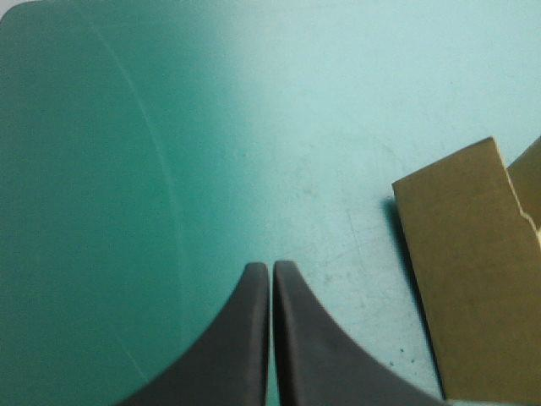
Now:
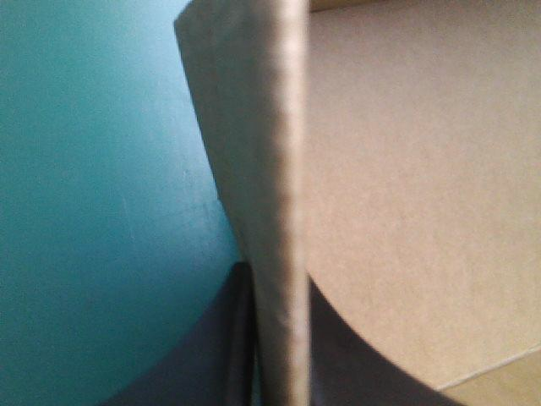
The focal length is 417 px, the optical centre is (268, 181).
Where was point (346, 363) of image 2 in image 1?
on the gripper
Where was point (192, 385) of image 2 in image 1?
on the gripper
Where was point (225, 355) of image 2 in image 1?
on the gripper
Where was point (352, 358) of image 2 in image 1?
on the gripper
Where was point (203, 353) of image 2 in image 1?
on the gripper
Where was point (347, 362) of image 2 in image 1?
on the gripper
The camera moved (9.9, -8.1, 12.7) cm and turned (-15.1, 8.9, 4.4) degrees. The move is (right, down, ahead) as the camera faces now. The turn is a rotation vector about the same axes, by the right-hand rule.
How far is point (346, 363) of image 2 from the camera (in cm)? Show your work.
Match in image 1: it moves with the camera, so can't triangulate
Depth ~ 7.0 cm
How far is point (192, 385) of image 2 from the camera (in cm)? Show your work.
Match in image 1: it moves with the camera, so can't triangulate
Depth ~ 6.3 cm
